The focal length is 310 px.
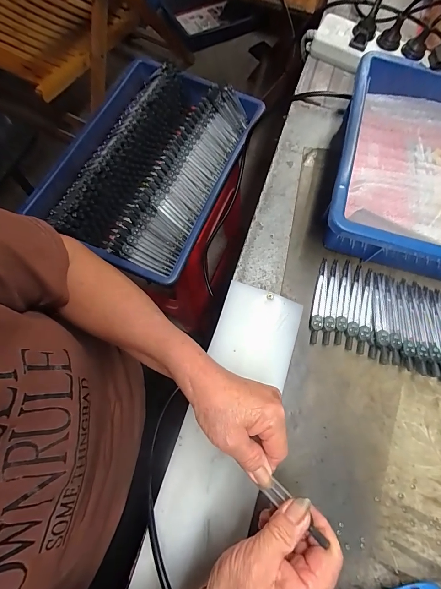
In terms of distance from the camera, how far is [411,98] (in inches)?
17.39

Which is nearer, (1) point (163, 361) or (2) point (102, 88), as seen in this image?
(1) point (163, 361)

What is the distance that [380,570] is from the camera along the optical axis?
305mm

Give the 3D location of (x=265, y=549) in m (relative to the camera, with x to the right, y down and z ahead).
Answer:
(0.031, 0.175, 0.214)

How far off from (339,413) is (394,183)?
30.6cm

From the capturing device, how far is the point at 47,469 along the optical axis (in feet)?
0.758

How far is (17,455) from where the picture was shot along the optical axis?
220 millimetres

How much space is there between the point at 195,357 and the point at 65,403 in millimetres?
110

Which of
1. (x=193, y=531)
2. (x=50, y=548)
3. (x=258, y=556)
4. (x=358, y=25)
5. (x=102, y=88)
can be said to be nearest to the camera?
(x=258, y=556)

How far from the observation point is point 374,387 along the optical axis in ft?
1.185

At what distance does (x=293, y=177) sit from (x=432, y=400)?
1.092ft

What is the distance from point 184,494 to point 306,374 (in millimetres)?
179

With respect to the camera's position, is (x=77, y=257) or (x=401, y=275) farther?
(x=401, y=275)

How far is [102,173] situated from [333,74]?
1.314ft

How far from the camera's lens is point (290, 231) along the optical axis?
1.367 feet

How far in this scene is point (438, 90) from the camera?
0.429m

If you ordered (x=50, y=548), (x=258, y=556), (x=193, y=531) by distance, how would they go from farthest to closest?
(x=193, y=531), (x=50, y=548), (x=258, y=556)

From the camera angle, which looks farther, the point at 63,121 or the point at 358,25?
the point at 63,121

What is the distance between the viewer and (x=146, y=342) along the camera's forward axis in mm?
281

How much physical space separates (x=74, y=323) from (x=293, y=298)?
24.9 cm

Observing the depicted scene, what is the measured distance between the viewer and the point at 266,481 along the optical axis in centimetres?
25.7

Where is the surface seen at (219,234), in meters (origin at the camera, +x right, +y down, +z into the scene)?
(-0.002, -0.207, 1.078)

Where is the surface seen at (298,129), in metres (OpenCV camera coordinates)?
(0.117, -0.247, 0.468)
